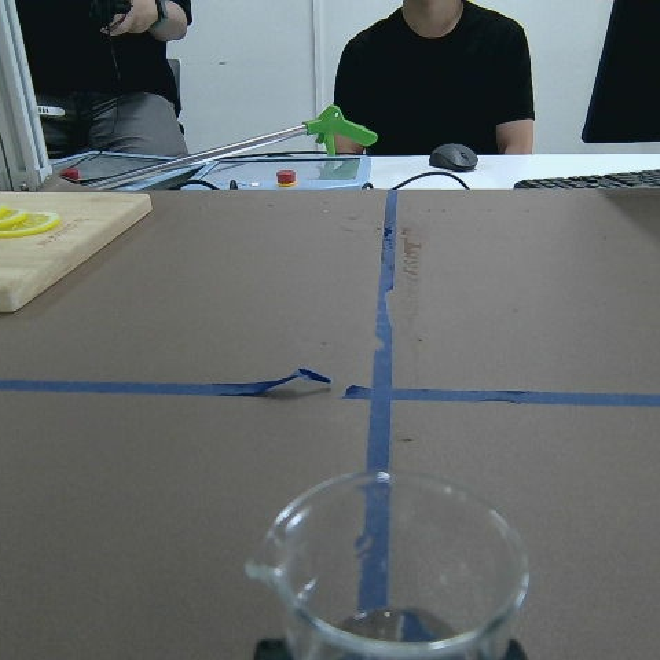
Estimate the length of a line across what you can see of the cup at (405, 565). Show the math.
Physical size ≈ 9.2 cm
Opposite edges: (246, 565), (527, 565)
Size in pixels = 527 - 246 = 281 px
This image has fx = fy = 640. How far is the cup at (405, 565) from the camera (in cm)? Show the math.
Depth = focal length * physical size / size in pixels = 640 * 9.2 / 281 = 21.0 cm
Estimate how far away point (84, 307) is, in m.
0.419
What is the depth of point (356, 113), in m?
1.550
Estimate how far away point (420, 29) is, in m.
1.479
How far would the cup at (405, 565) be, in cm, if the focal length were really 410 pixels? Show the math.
Depth = focal length * physical size / size in pixels = 410 * 9.2 / 281 = 13.4 cm
